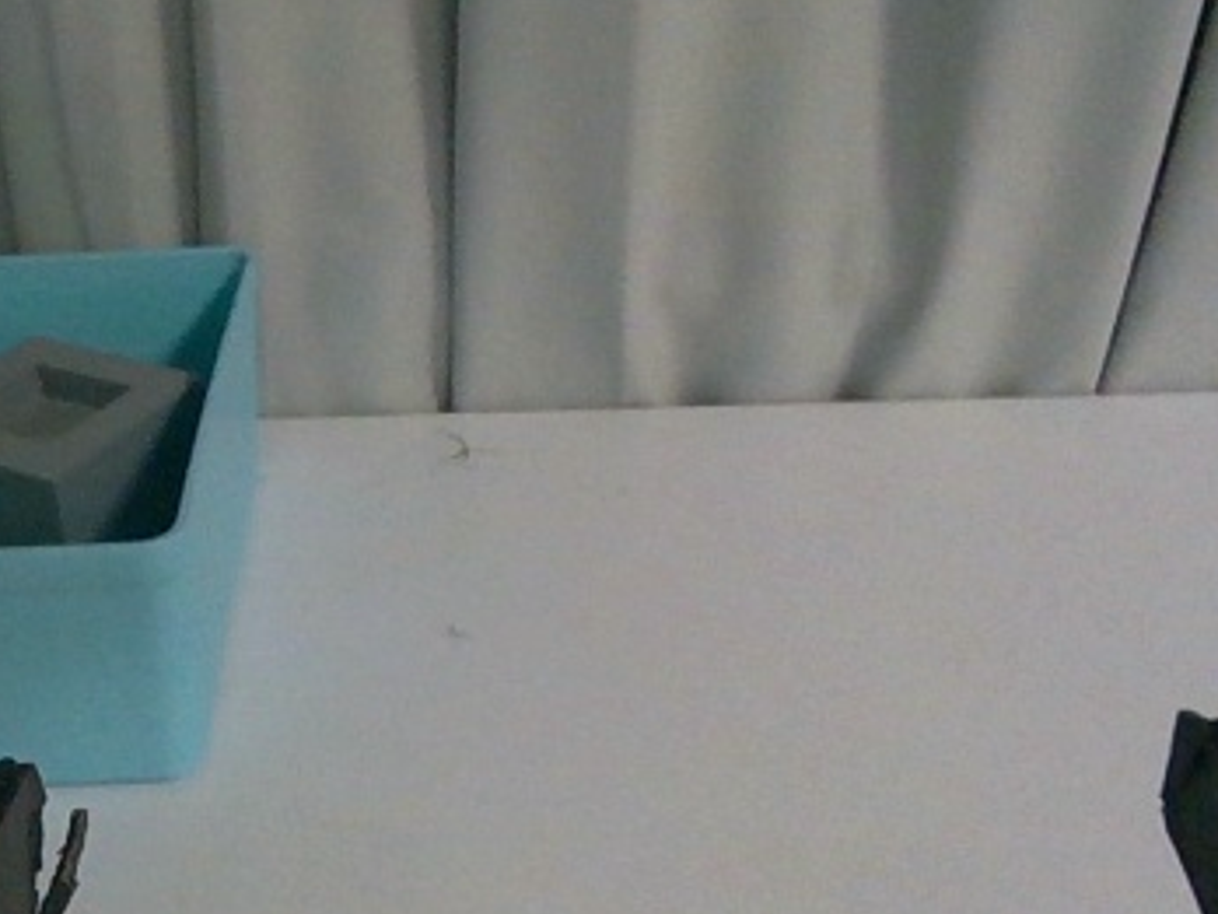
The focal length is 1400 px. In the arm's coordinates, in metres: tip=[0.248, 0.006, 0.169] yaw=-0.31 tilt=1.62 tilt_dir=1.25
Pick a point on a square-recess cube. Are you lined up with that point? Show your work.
Square-recess cube: pixel (29, 457)
Going straight down, the gripper lands: below the picture
Offset right in the picture: about -0.160 m
Offset up in the picture: about 0.364 m
Picture right, in the arm's axes = (cos(yaw), sin(yaw)) = (cos(-0.31), sin(-0.31)) = (0.952, -0.305)
Picture up, in the arm's axes = (-sin(yaw), cos(yaw)) = (0.305, 0.952)
Move = offset right * picture right + offset up * picture up = -0.160 * (0.952, -0.305) + 0.364 * (0.305, 0.952) = (-0.041, 0.395) m
Goal = tip + move = (0.248, 0.006) + (-0.041, 0.395) = (0.207, 0.401) m
Length of the move = sqrt((-0.041)^2 + 0.395^2) = 0.397 m
Lined up (within 0.02 m)? 0.397 >= 0.02, so no
